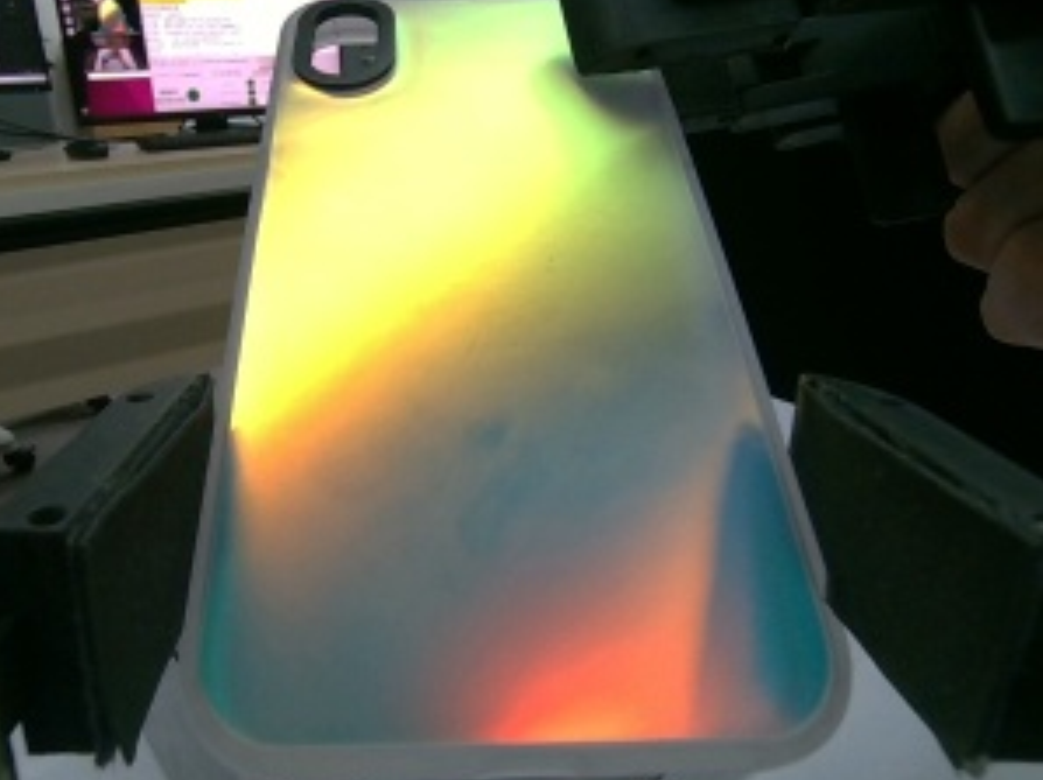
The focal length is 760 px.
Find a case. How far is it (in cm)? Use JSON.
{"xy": [509, 578], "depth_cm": 8.5}
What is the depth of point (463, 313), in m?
0.108
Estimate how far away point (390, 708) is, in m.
0.079
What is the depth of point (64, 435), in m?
1.891
